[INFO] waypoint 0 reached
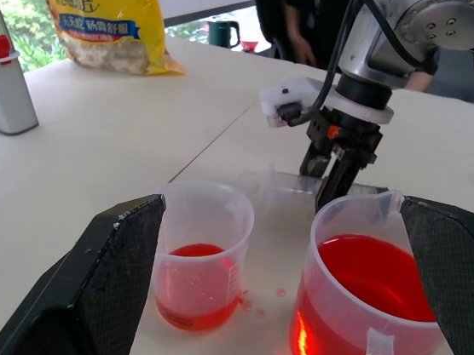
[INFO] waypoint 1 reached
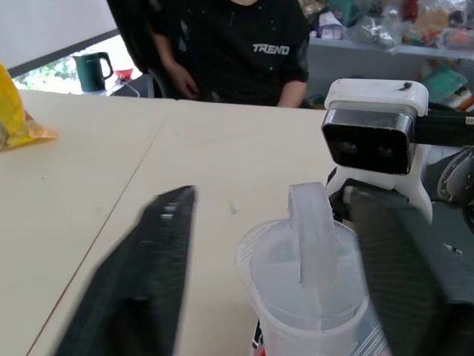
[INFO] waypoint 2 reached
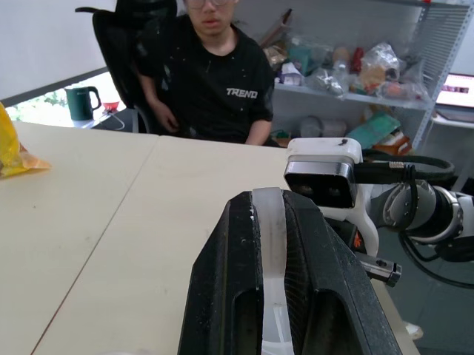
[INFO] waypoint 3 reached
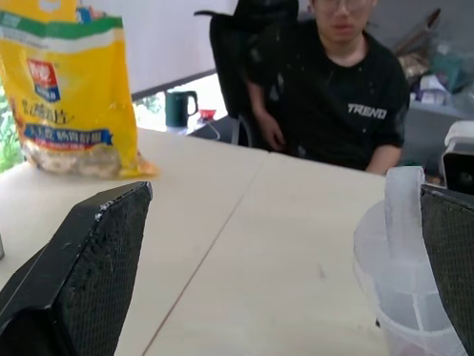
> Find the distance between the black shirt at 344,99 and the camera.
About 1040 mm
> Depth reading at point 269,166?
About 725 mm
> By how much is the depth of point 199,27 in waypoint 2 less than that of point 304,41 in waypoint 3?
147 mm
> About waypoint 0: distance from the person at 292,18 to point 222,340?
About 1034 mm
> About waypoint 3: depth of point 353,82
About 1026 mm
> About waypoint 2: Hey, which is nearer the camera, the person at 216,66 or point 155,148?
Point 155,148
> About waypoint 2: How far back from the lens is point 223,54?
About 950 mm
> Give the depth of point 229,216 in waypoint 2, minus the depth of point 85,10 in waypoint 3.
-414 mm
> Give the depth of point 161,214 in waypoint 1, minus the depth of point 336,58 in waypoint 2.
-1433 mm
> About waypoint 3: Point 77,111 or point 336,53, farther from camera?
Point 336,53
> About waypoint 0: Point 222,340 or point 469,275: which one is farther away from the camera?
Point 222,340
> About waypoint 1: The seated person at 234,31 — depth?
About 948 mm
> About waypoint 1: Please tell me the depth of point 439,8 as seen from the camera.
About 1267 mm
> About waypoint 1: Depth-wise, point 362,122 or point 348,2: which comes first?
Point 362,122
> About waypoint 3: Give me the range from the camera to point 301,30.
About 1028 mm
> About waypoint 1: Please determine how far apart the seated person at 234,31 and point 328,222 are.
About 953 mm
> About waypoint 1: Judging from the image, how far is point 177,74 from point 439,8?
About 1051 mm
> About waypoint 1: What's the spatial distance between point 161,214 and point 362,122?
About 108 mm
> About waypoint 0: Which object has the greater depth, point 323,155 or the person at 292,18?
The person at 292,18
